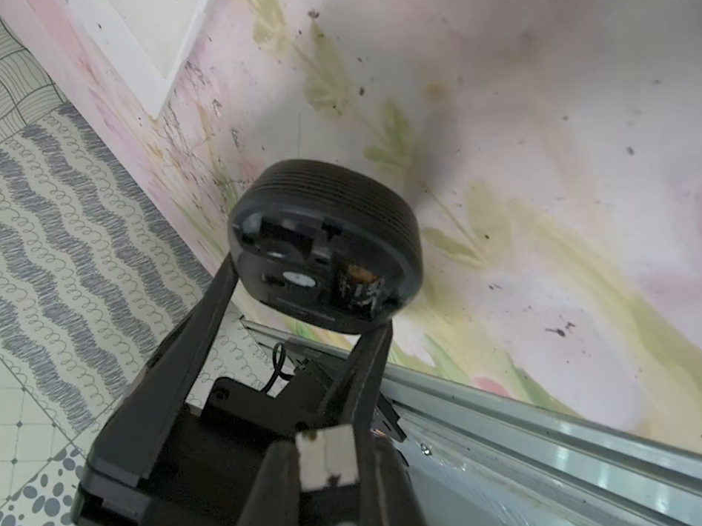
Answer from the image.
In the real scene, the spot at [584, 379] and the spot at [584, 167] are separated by 4in, point to point.
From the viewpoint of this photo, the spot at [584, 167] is 5in away.
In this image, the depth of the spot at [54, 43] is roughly 18in.
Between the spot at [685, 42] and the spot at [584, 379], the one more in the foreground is the spot at [685, 42].
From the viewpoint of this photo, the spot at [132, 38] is 10in away.
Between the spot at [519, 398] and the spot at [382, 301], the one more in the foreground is the spot at [382, 301].
